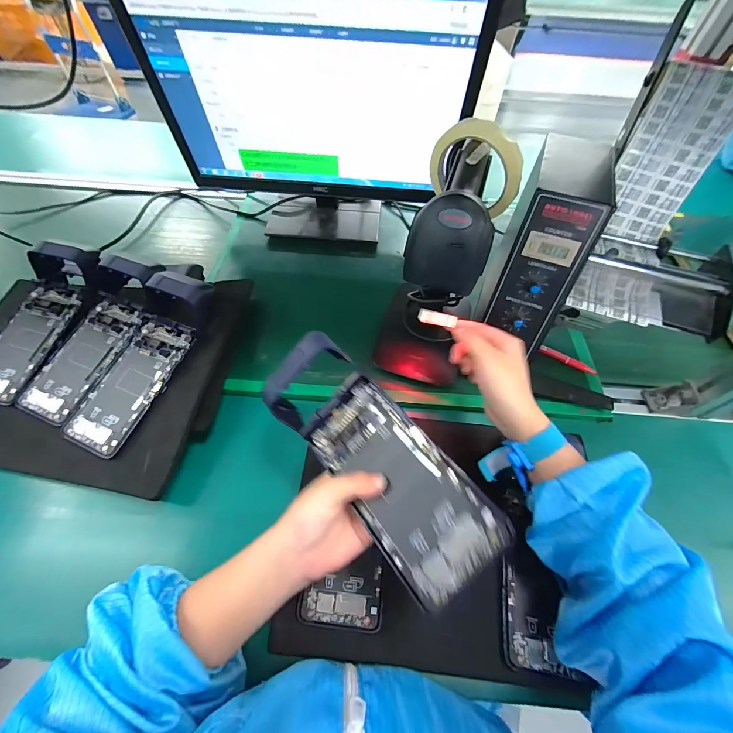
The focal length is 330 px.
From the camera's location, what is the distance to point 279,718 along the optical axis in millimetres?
204

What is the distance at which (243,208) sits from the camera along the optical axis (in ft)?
2.21

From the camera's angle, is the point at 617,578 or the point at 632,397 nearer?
the point at 617,578

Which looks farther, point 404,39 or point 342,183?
point 342,183

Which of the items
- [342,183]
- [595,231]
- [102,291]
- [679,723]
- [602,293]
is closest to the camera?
[679,723]

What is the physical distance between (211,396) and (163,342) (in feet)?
0.29

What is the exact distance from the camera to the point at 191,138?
0.51 m

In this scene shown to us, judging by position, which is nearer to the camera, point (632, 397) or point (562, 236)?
point (562, 236)

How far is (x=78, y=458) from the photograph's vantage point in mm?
370

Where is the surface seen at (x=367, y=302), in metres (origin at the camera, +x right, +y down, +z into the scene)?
(0.002, -0.096, 0.500)

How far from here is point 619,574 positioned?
0.23 metres

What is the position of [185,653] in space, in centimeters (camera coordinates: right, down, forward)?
(-12.7, 20.2, 23.2)

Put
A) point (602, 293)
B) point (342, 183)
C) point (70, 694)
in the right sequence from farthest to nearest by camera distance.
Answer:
point (342, 183), point (602, 293), point (70, 694)

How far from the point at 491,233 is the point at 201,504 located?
1.397ft

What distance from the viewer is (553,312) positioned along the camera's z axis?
1.190 ft

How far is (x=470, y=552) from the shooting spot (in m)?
0.20

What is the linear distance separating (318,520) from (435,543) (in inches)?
3.36

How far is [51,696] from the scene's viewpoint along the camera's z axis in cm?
22.4

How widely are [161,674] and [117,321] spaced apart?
381 millimetres

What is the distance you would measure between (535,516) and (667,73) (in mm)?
433

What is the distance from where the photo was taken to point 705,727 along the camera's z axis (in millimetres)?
182

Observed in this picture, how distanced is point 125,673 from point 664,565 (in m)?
0.38

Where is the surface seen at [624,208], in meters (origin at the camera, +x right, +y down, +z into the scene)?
(0.290, -0.177, 0.369)
